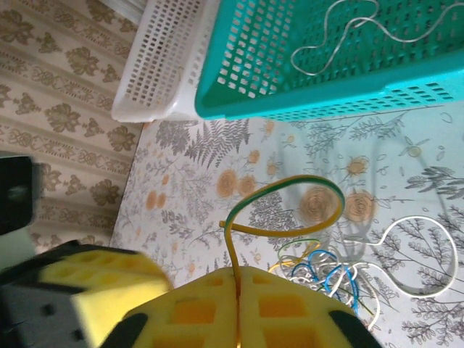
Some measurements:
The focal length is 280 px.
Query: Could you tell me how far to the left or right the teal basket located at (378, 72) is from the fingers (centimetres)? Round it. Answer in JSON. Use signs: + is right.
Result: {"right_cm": 8}
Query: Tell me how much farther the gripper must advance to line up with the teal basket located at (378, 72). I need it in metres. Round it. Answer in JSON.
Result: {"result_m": 0.10}
